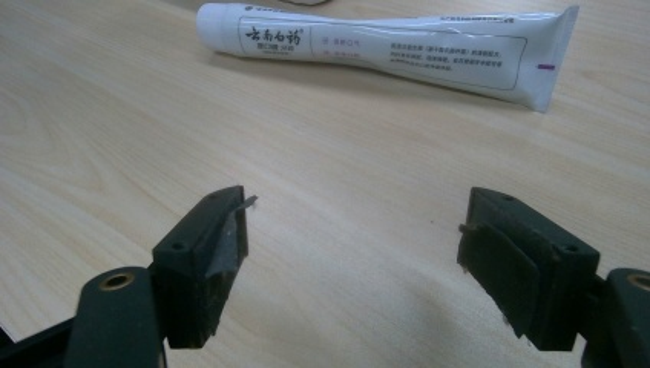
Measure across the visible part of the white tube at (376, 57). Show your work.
Physical span ~ 17.3 cm
Opposite edges: (238, 56), (561, 59)
Span in the image = sqrt((561 - 238)**2 + (59 - 56)**2) = 323 px
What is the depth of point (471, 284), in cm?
12.7
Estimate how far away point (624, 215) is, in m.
0.137
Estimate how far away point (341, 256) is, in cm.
13.6
